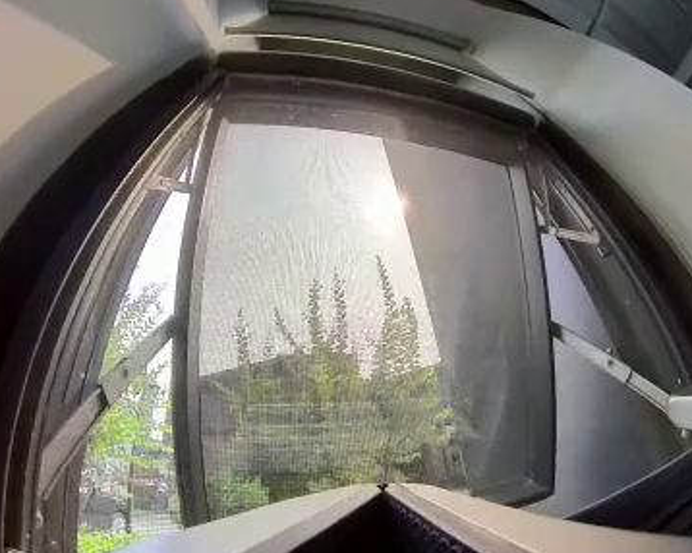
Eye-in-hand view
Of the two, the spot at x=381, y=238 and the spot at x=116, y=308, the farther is the spot at x=381, y=238.
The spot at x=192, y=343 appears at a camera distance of 42.6 cm.
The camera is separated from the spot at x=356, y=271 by 52.7 cm.
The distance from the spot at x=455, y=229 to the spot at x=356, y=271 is 23.7 cm.
